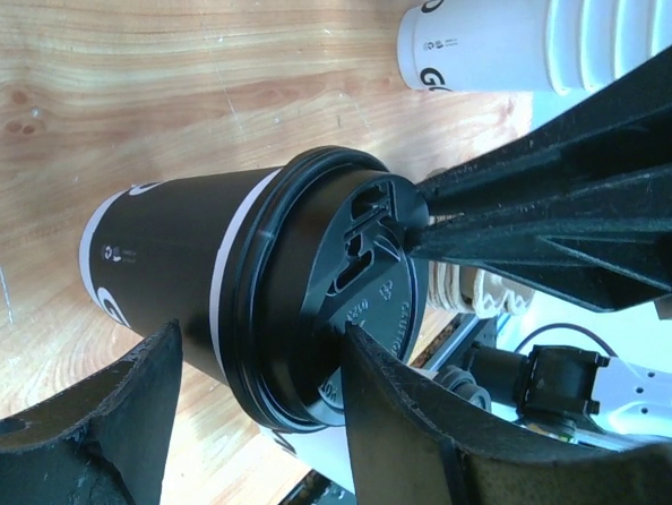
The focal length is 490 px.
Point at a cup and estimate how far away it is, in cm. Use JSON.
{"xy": [257, 254], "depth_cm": 12.5}
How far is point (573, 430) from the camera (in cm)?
49.5
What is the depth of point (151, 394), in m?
0.105
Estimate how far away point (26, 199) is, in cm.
18.5
